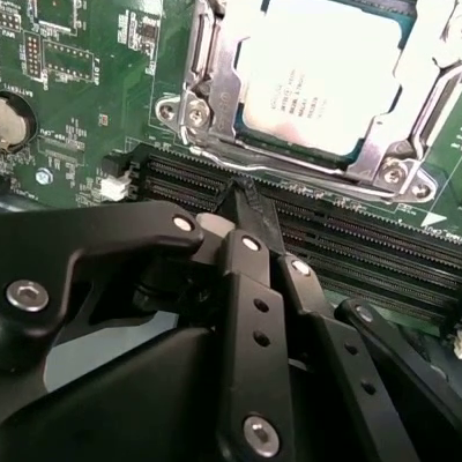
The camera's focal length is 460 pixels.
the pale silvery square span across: 4.9 cm
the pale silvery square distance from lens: 13.8 cm
